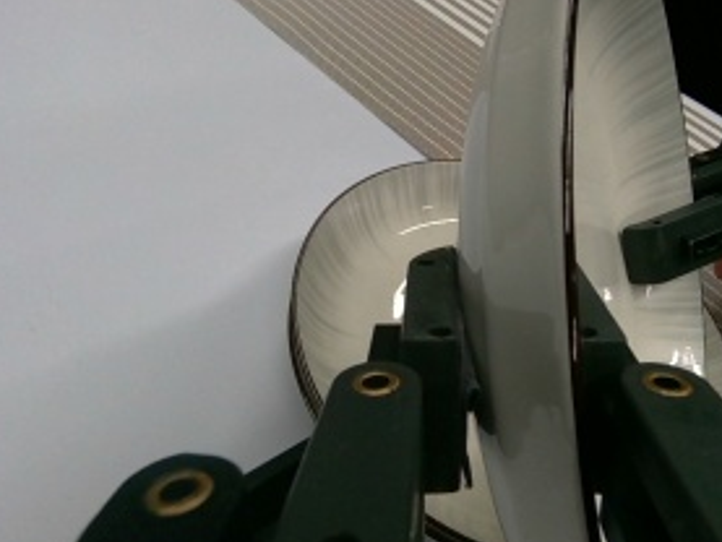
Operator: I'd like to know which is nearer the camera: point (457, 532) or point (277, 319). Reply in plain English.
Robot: Point (457, 532).
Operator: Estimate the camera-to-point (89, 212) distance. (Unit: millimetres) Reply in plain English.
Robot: The camera is 258 millimeters from point (89, 212).
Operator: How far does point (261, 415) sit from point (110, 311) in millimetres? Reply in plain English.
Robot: roughly 72 millimeters
